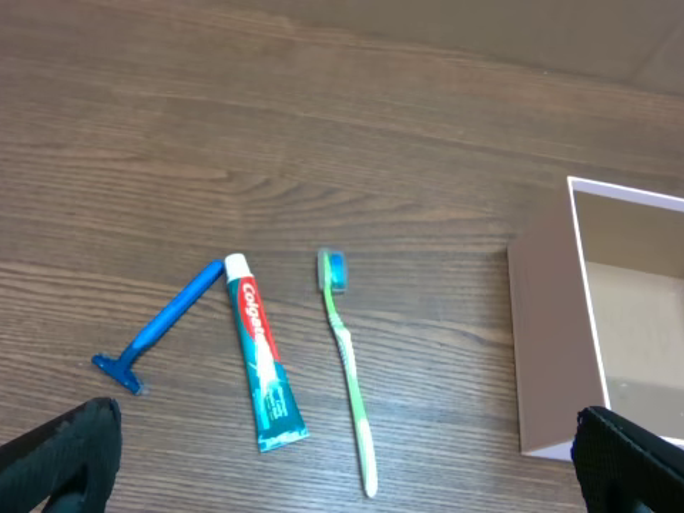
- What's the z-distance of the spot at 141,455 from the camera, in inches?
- About 11.9 in
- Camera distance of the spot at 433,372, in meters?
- About 0.358 m
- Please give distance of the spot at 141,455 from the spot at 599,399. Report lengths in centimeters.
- About 28.4 cm
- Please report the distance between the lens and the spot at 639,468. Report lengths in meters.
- About 0.073 m
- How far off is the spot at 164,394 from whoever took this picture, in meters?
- About 0.322 m
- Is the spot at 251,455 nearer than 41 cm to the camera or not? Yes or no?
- Yes
